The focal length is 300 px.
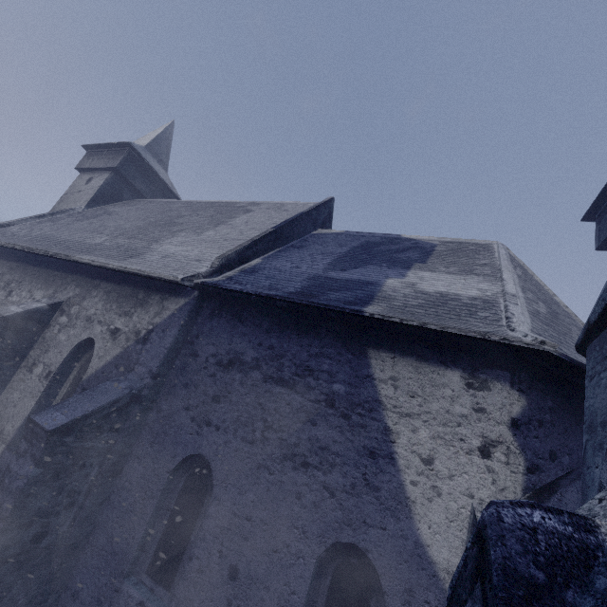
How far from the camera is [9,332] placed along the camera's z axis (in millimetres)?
7371

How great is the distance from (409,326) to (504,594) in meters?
4.01

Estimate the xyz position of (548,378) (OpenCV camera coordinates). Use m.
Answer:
(3.66, 1.12, 4.53)

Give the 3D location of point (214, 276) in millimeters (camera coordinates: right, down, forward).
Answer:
(-2077, -633, 7109)

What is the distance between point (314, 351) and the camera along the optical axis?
18.1 ft

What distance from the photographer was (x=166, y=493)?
5461mm

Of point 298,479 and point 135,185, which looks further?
point 135,185

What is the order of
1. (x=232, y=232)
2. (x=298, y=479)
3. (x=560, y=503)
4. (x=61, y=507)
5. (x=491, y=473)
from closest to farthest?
(x=560, y=503) → (x=491, y=473) → (x=298, y=479) → (x=61, y=507) → (x=232, y=232)

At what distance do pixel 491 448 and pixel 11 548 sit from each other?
702 cm

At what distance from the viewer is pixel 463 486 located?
3967mm

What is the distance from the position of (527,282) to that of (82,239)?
1338 cm

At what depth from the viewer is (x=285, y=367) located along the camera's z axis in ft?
18.3

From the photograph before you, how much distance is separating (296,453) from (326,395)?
102cm

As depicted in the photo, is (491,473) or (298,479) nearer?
(491,473)

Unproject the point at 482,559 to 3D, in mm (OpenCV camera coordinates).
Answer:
(840, 1201, 1426)

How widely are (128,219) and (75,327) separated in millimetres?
6881

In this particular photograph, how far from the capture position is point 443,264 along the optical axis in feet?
24.3

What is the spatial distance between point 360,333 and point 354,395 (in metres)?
1.06

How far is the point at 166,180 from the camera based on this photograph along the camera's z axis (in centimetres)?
1919

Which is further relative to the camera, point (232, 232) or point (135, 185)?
point (135, 185)

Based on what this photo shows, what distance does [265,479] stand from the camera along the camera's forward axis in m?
4.84

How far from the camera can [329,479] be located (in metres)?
4.53

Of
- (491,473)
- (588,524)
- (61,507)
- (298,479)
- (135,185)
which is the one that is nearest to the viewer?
(588,524)
